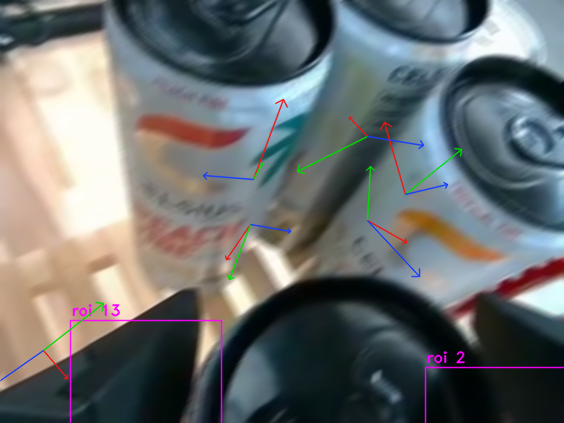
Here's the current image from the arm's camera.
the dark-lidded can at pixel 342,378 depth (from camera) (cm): 8
